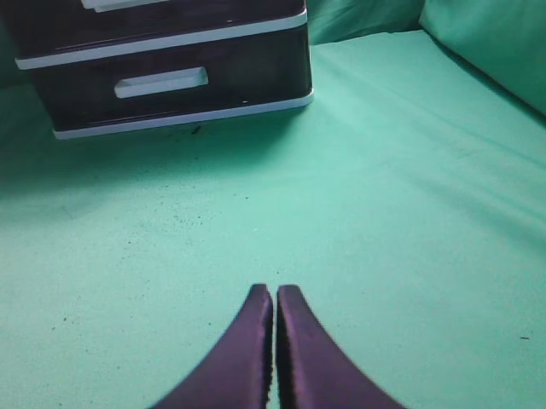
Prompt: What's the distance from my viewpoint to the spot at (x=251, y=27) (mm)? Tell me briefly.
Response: Seen from the camera, the spot at (x=251, y=27) lies at a depth of 433 mm.

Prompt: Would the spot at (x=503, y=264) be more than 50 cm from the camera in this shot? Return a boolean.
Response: false

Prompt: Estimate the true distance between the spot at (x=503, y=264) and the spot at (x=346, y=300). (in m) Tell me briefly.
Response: From the spot at (x=503, y=264) to the spot at (x=346, y=300) it is 0.102 m.

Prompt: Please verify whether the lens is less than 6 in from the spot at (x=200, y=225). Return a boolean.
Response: false

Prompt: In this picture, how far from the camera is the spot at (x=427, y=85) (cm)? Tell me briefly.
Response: The spot at (x=427, y=85) lies at roughly 47.1 cm from the camera.

